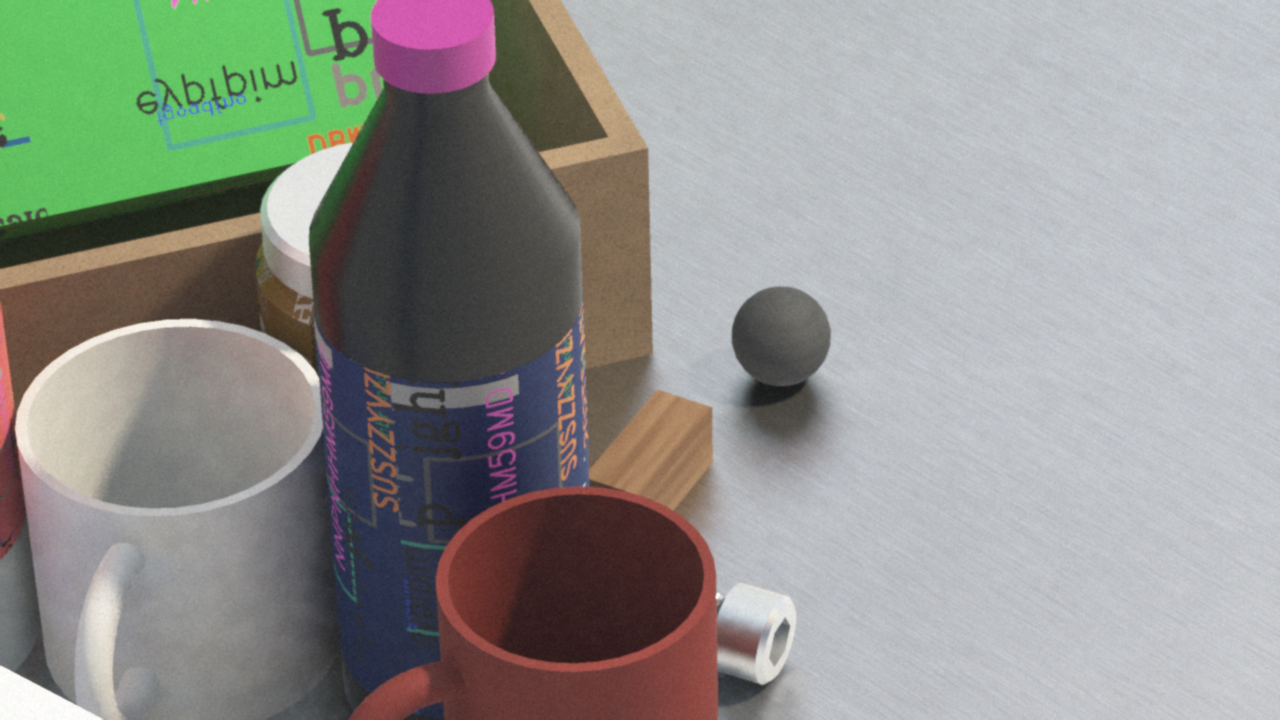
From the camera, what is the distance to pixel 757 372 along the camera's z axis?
136.3 cm

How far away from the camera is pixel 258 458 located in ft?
4.26

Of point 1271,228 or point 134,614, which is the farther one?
point 1271,228

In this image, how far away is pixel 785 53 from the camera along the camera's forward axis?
1.51m

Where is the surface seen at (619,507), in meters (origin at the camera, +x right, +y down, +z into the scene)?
(-0.005, 0.037, 1.195)

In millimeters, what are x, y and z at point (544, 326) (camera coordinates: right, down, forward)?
(-24, -8, 1175)

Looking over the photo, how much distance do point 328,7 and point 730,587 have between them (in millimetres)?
218

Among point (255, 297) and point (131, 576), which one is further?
point (255, 297)

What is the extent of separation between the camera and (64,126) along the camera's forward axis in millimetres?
1364

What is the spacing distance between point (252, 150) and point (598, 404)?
0.13m

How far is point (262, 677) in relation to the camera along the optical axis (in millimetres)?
1258

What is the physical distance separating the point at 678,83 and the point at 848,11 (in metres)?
0.07

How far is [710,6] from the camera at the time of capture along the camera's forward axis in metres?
1.53

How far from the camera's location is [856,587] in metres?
1.30

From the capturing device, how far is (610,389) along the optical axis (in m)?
1.38

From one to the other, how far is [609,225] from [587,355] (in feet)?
0.15

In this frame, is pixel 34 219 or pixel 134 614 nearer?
pixel 134 614

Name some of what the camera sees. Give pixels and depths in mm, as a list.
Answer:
- ball (781, 336): 1355 mm
- block (659, 451): 1321 mm
